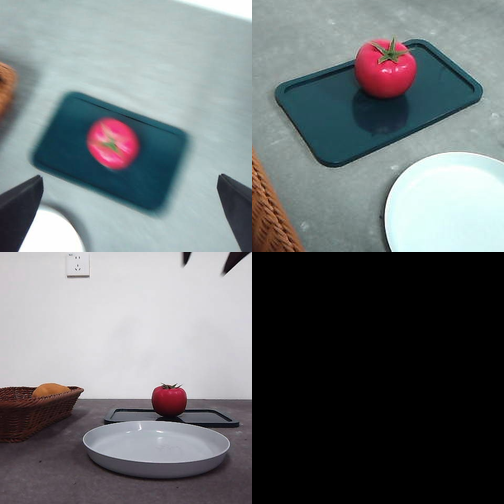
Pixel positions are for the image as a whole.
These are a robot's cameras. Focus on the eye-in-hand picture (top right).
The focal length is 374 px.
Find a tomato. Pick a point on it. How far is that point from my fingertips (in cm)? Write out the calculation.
Where the fingertips would meet: at (380, 217), depth ≈ 12.3 cm
Tomato: at (386, 69), depth ≈ 48.1 cm
Ahead = object depth - fingertip depth = 48.1 - 12.3 = 35.8 cm
Right of the fingertips ≈ 1.0 cm
Down from the fingertips ≈ -10.4 cm
Distance = √(ahead² + right² + down²) = √(35.8² + 1.0² + (-10.4)²) = 37.3 cm
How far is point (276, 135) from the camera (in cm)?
46.7
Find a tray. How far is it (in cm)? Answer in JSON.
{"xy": [323, 118], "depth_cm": 48.9}
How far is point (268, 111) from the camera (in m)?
0.495
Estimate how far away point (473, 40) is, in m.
0.651
